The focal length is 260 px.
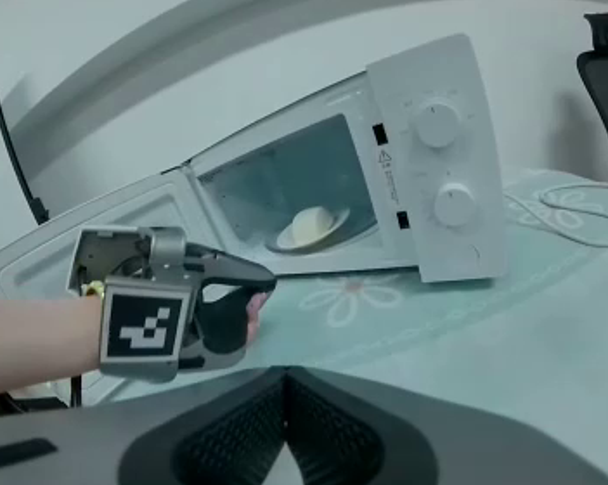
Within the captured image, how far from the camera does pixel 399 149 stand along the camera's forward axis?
0.239m

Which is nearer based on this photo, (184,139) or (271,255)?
(271,255)

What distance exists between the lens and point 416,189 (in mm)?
250

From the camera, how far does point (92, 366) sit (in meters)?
0.131

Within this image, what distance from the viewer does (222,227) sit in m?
0.471

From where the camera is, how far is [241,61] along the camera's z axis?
2.438 ft

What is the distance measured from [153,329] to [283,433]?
0.101 meters

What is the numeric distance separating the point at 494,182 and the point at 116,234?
1.139 feet

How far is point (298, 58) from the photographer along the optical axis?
2.461 feet

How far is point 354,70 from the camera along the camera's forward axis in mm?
769

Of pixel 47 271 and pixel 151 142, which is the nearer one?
pixel 47 271

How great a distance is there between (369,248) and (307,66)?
0.718 meters

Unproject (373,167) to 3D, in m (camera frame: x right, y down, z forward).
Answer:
(0.081, -0.086, 0.292)

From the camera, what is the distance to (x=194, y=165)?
1.357ft

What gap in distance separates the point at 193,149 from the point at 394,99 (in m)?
0.791

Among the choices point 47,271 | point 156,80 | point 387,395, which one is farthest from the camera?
point 156,80

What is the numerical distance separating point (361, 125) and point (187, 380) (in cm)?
37.7

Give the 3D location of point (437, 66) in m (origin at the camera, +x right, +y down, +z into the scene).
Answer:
(0.116, -0.148, 0.185)

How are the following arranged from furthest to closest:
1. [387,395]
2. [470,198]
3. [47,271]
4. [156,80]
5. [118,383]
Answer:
[156,80] → [118,383] → [47,271] → [470,198] → [387,395]

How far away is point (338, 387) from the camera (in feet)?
0.288

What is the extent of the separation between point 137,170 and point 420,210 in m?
0.956

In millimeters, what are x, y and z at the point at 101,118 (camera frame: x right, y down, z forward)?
(-755, -463, 757)

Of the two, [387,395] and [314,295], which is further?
[314,295]
